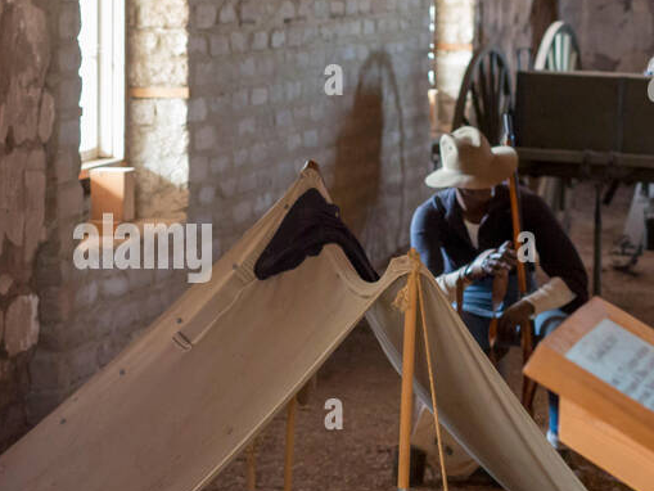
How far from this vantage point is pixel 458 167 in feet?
15.6

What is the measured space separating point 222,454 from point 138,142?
277 centimetres

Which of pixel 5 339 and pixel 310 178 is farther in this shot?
pixel 5 339

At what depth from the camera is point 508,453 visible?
138 inches

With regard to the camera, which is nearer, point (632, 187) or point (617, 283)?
point (617, 283)

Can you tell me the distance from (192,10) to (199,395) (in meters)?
2.58

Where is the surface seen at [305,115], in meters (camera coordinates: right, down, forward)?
(-0.09, -0.54, 7.26)

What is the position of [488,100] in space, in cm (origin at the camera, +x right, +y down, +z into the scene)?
(83, -75, 920)

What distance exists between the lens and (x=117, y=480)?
3507 mm

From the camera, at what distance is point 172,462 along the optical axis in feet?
11.2

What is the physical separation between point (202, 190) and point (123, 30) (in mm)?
622

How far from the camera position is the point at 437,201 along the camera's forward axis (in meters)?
4.90

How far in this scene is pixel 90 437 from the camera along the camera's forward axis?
145 inches

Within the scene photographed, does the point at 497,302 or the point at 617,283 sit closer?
the point at 497,302

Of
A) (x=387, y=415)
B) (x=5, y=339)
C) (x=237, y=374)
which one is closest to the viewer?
(x=237, y=374)

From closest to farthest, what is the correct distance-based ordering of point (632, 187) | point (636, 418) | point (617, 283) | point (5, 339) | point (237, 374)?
point (636, 418) < point (237, 374) < point (5, 339) < point (617, 283) < point (632, 187)

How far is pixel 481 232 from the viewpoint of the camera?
492cm

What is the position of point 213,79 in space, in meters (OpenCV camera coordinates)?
(-0.40, -0.58, 6.11)

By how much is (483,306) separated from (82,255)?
47.3 inches

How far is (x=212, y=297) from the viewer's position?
12.2 feet

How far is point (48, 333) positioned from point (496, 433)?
1.94m

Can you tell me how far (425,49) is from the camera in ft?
29.9

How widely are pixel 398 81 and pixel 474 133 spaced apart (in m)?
3.85
